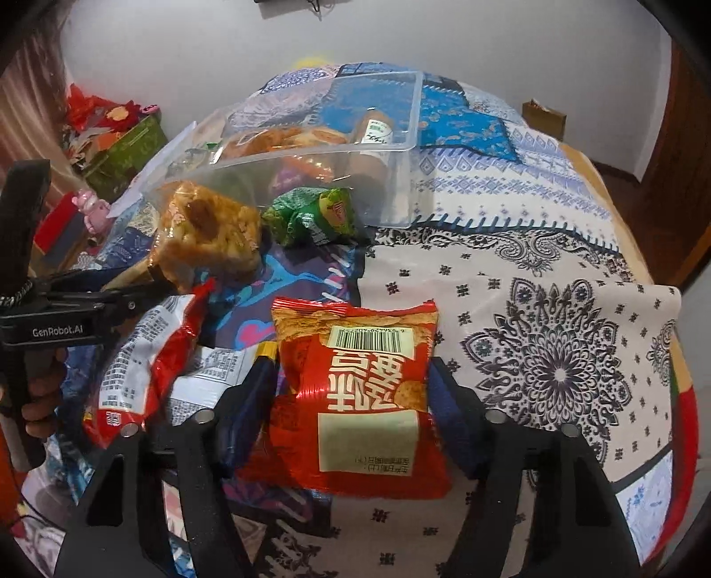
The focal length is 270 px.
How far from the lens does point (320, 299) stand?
15.8 centimetres

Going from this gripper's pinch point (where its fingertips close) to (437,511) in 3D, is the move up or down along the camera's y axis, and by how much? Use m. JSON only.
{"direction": "down", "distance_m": 0.047}

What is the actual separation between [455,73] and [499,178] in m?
1.23

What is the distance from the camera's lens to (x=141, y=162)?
108.3 cm

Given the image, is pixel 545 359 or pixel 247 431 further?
pixel 545 359

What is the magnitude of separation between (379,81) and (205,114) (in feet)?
4.99

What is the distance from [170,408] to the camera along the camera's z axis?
104 mm

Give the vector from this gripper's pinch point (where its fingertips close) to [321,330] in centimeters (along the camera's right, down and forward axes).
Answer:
(-1.2, -2.2, -1.6)

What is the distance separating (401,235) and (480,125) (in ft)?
0.71

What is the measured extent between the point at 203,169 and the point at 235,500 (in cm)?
21.3

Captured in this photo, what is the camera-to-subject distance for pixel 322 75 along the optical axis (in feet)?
1.28

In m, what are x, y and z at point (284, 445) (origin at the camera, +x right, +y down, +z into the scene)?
(-0.023, 0.055, 0.088)

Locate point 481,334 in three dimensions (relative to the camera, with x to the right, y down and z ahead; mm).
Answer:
(61, 18, 114)

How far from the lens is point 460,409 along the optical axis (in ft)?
0.25

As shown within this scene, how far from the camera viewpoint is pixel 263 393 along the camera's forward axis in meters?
0.09

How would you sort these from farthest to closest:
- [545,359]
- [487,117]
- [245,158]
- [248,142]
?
1. [487,117]
2. [248,142]
3. [245,158]
4. [545,359]

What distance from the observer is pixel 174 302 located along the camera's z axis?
13.9 centimetres

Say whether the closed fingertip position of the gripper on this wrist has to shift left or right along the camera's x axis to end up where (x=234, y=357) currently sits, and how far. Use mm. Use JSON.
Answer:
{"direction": "left", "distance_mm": 58}

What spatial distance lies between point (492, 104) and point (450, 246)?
1.249ft

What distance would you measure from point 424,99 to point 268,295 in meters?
0.39

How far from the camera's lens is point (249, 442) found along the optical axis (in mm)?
75

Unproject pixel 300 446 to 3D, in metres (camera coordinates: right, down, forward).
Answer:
(-0.017, 0.054, 0.087)

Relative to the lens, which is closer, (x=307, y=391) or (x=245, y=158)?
(x=307, y=391)

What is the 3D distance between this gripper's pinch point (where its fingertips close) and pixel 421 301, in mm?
50

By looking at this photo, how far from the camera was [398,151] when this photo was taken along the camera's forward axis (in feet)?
0.43

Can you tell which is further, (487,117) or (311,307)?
(487,117)

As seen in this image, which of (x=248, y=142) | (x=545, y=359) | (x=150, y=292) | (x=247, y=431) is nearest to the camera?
(x=247, y=431)
